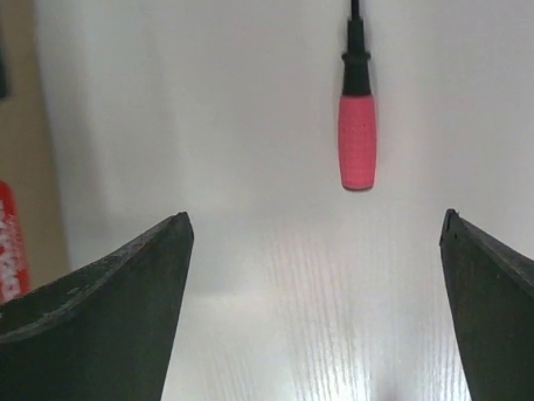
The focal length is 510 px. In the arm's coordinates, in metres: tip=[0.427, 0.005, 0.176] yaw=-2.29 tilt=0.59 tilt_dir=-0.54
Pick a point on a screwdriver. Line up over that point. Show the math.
Screwdriver: at (355, 113)
Where the gripper would land: (346, 122)
Offset right in the picture ≈ 0.005 m
Offset up in the picture ≈ 0.005 m
Picture right, in the arm's axes = (cos(yaw), sin(yaw)) = (cos(-2.29), sin(-2.29)) = (-0.659, -0.752)
Picture up, in the arm's axes = (-sin(yaw), cos(yaw)) = (0.752, -0.659)
Move = offset right × picture right + offset up × picture up = 0.005 × (-0.659, -0.752) + 0.005 × (0.752, -0.659) = (0.000, -0.007) m
Goal = tip + move = (0.427, 0.005) + (0.000, -0.007) = (0.427, -0.002) m
Distance to move = √(0.000² + (-0.007)²) = 0.007 m
Lined up to begin with (within 0.02 m)? 0.007 < 0.02, so yes
